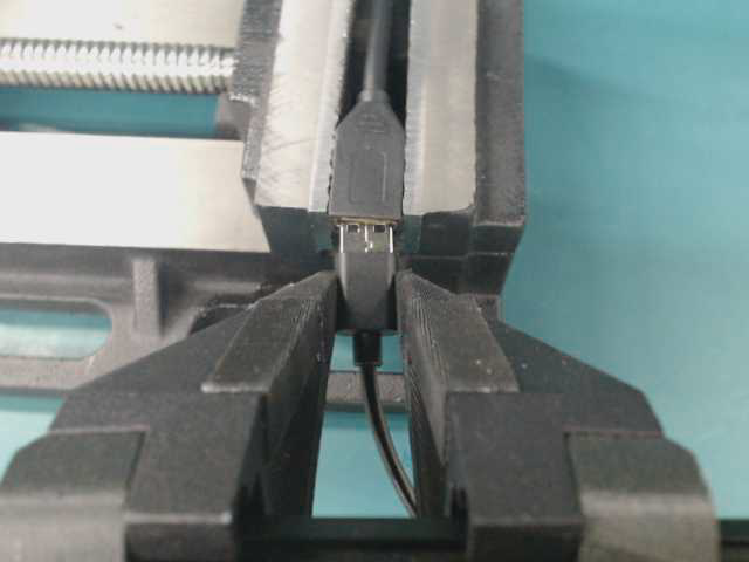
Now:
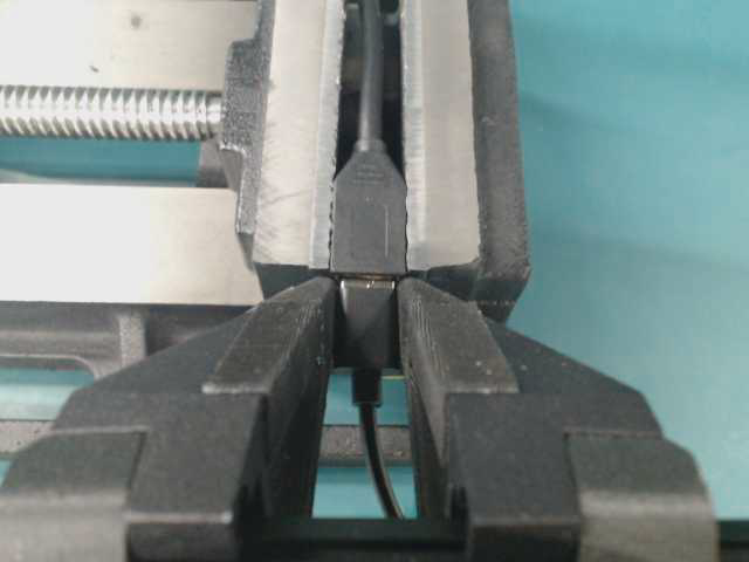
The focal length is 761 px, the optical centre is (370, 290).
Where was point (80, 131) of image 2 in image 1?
[100, 84]
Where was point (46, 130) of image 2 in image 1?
[69, 83]
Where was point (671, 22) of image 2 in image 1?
out of view
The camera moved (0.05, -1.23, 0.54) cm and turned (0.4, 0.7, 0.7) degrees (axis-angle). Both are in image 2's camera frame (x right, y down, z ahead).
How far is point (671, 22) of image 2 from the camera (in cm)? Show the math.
Match in image 1: out of view, so can't triangulate
Depth ≈ 26.5 cm
